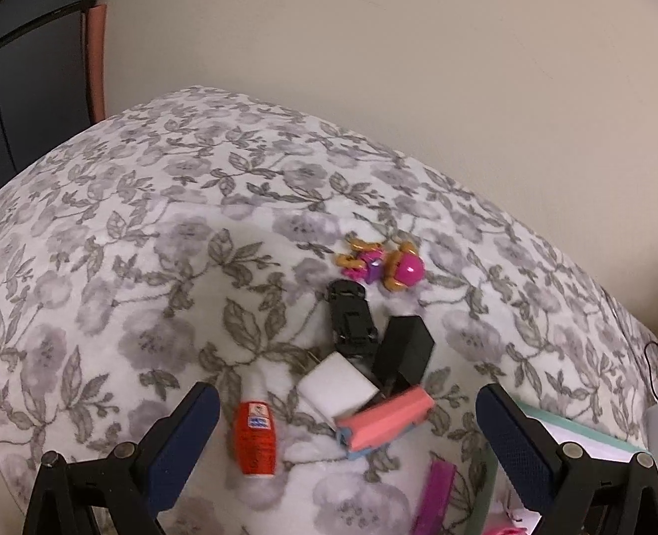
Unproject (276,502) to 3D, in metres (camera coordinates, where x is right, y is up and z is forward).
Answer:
(-0.038, -0.156, 0.160)

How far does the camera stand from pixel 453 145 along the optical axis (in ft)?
1.524

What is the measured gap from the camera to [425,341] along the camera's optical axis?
9.12 inches

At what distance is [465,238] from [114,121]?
71.8 cm

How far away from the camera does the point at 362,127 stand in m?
0.536

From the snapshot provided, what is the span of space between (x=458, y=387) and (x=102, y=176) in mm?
534

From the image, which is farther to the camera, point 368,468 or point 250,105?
point 250,105

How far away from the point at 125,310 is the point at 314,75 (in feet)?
1.776

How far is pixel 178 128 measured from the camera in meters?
0.470

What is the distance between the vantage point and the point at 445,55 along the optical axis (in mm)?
395

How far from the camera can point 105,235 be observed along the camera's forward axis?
0.284 m

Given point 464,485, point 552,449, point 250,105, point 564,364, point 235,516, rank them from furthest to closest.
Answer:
point 250,105
point 564,364
point 464,485
point 235,516
point 552,449

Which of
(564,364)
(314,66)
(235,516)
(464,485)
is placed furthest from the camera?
(314,66)

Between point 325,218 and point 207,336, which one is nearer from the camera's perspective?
point 207,336

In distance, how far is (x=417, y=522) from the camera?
6.19 inches

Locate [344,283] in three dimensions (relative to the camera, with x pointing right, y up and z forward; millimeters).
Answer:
(14, -14, 271)

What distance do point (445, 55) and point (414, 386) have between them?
502 millimetres

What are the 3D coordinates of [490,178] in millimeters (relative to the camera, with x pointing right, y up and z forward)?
(270, 158, 455)

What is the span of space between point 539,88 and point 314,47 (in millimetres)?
421

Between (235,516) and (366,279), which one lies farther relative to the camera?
(366,279)

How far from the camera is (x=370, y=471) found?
18.4 centimetres

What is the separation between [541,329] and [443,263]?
0.151 m

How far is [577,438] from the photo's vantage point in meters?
0.199
